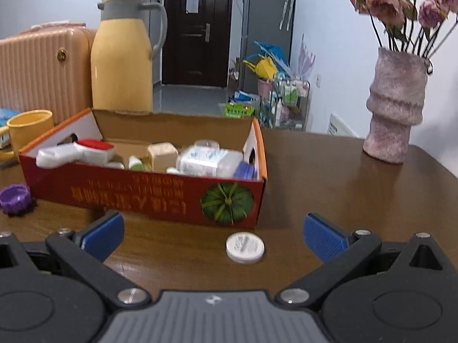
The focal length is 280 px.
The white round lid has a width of 4 cm.
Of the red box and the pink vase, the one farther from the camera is the pink vase.
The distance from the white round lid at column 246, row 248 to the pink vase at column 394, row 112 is 43 cm.
